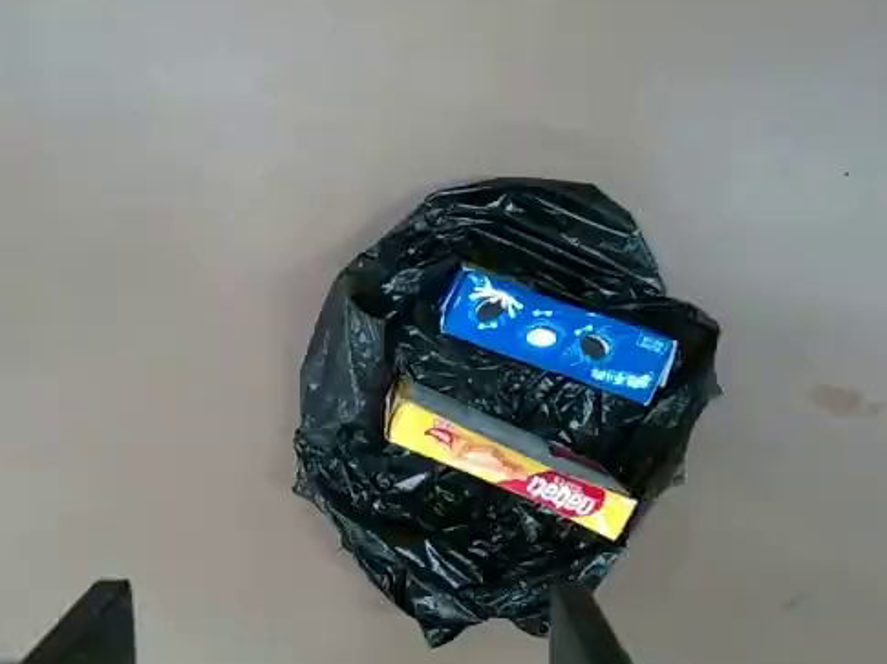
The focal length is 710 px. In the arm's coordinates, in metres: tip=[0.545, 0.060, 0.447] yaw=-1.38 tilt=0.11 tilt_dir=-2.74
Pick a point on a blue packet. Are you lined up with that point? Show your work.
Blue packet: at (622, 359)
Going straight down, the gripper lands at: (368, 314)
Gap right in the picture ≈ 0.193 m
Gap up in the picture ≈ -0.039 m
Picture right, in the arm's axes = (cos(yaw), sin(yaw)) = (cos(-1.38), sin(-1.38)) = (0.190, -0.982)
Picture up, in the arm's axes = (-sin(yaw), cos(yaw)) = (0.982, 0.190)
Move = gap right × picture right + gap up × picture up = 0.193 × (0.190, -0.982) + (-0.039) × (0.982, 0.190) = (-0.002, -0.197) m
Target = tip + move = (0.545, 0.060) + (-0.002, -0.197) = (0.543, -0.137) m
Distance to move = √((-0.002)² + (-0.197)²) = 0.197 m
Lined up (within 0.02 m)? 0.197 ≥ 0.02, so no
